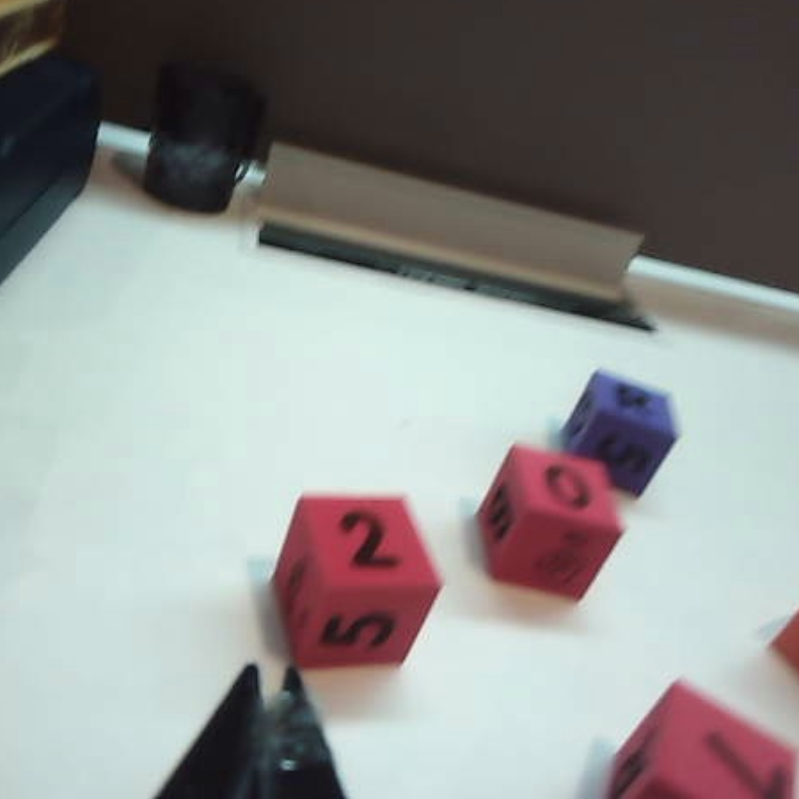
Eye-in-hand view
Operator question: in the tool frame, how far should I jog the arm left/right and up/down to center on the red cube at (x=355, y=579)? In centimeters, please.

It's 1.1 cm to the right and 14.1 cm down in the gripper's frame.

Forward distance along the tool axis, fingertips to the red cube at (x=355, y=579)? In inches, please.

Estimated 6.7 in.

